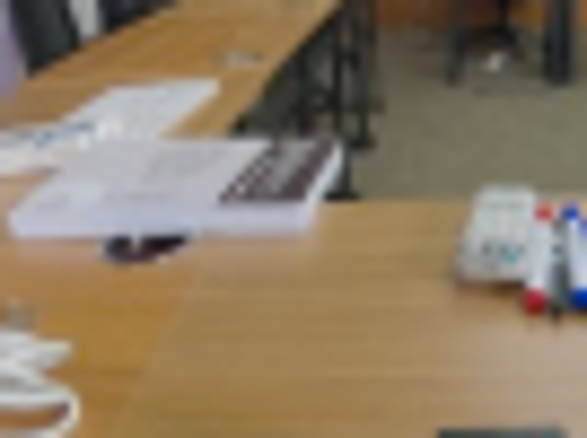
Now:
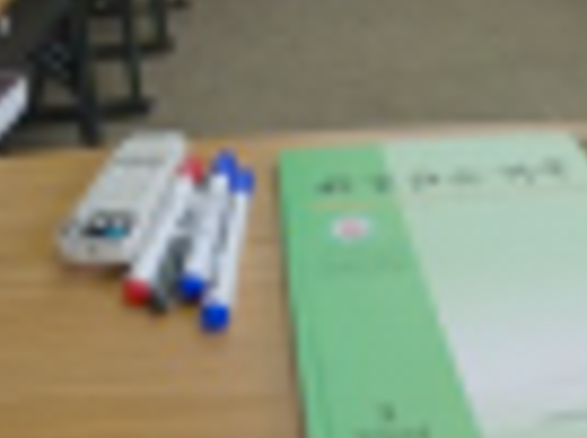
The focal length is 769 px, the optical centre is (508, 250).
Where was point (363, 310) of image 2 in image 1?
out of view
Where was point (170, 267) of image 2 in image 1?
[562, 283]
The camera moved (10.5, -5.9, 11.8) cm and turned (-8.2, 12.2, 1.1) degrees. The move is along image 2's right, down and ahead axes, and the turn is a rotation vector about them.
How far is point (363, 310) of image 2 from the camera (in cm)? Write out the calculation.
Same point in image 1: out of view, so can't triangulate
Estimated depth ≈ 36.8 cm
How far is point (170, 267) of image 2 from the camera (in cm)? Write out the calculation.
Same point in image 1: (562, 283)
Lens distortion: too large to triangulate
Estimated depth ≈ 38.0 cm
